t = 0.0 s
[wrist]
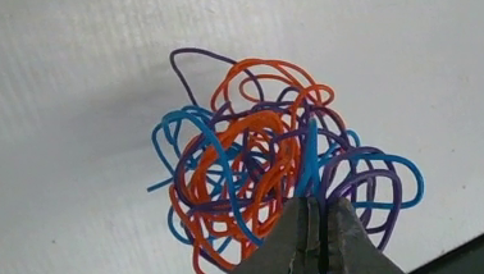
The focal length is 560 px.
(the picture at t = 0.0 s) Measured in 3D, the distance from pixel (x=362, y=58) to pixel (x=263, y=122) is 0.138 m.
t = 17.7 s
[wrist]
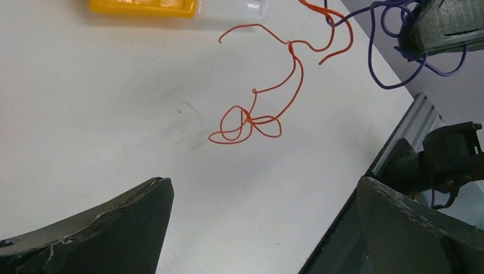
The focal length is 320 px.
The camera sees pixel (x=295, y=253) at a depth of 0.382 m.
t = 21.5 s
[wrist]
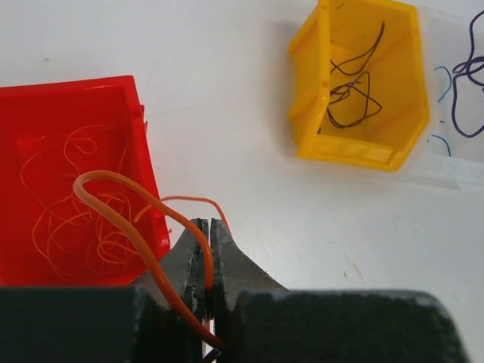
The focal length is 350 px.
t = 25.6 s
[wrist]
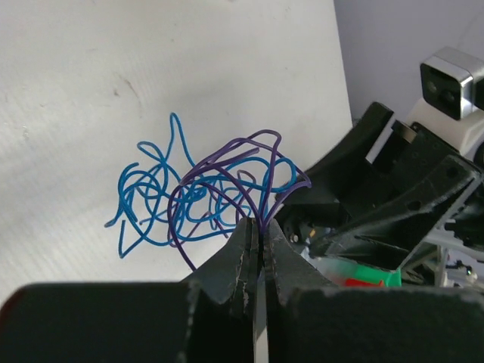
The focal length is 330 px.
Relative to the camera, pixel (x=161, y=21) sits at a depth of 0.317 m.
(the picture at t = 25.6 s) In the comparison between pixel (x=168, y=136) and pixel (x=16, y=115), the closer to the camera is pixel (x=16, y=115).
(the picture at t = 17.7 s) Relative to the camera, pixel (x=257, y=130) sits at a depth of 0.427 m.
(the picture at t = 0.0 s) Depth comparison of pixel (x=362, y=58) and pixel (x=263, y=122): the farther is pixel (x=362, y=58).
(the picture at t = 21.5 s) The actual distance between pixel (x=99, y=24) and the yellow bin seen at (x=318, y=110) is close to 0.256 m.
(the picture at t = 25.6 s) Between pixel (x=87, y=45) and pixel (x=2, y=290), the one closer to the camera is pixel (x=2, y=290).
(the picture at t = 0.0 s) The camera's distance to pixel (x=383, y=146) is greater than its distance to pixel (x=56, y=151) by 0.061 m.
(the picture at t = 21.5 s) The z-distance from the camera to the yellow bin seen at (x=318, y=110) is 0.336 m.
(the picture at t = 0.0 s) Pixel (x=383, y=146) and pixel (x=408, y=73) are 0.048 m apart.
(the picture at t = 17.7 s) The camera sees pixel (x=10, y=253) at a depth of 0.064 m.
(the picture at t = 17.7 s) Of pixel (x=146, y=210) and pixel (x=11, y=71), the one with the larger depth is pixel (x=11, y=71).
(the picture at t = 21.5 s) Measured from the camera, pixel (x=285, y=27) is 0.441 m away.
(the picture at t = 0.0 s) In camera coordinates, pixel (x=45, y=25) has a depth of 0.265 m.
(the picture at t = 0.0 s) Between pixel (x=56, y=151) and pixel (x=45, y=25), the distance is 0.058 m.
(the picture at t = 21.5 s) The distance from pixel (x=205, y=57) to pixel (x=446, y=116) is 0.324 m.
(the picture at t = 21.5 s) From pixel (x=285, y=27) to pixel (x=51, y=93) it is 0.304 m.
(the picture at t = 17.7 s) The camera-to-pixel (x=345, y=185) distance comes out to 0.474 m.
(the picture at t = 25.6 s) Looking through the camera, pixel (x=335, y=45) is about 0.626 m away.
